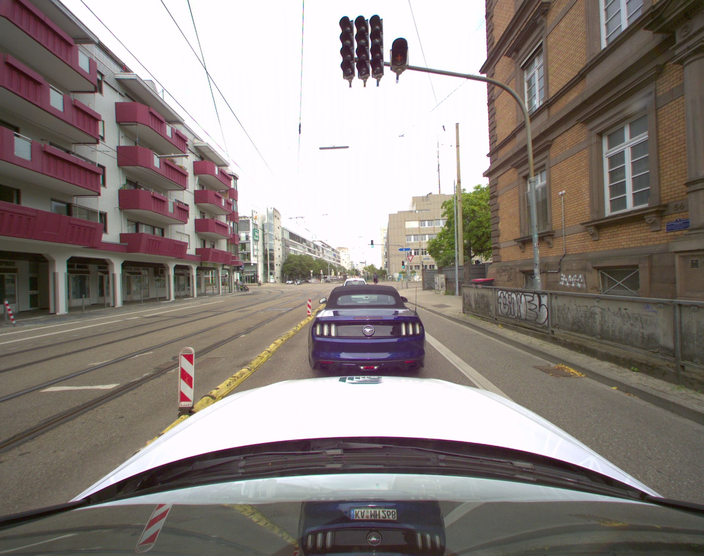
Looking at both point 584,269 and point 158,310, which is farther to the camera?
point 158,310

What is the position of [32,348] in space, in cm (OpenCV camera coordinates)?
(-807, 176, 654)

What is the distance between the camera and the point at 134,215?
714 inches

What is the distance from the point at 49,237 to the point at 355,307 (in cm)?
1580

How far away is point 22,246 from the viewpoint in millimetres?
11803

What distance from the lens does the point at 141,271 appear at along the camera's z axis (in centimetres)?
2365

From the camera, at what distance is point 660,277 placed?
565 cm

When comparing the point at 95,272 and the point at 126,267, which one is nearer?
the point at 95,272

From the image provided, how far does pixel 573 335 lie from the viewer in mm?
4873

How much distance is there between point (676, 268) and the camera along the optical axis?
16.9 feet

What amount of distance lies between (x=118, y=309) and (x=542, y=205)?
74.5ft

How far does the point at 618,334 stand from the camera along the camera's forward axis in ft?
13.3

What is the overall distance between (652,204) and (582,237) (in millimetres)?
1849

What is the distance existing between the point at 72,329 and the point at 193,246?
676 inches

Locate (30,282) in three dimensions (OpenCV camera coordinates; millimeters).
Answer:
(-19043, 326, 15353)

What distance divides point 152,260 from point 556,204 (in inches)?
960

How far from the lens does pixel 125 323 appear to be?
33.9 ft

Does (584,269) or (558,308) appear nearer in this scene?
(558,308)

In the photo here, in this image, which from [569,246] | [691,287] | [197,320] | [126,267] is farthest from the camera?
[126,267]

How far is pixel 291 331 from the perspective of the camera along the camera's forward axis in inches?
283

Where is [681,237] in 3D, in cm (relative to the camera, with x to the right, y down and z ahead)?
(623, -74, 506)

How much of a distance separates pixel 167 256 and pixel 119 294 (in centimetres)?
430

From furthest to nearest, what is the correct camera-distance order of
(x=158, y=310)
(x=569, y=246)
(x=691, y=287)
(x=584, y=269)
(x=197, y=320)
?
(x=158, y=310)
(x=197, y=320)
(x=569, y=246)
(x=584, y=269)
(x=691, y=287)
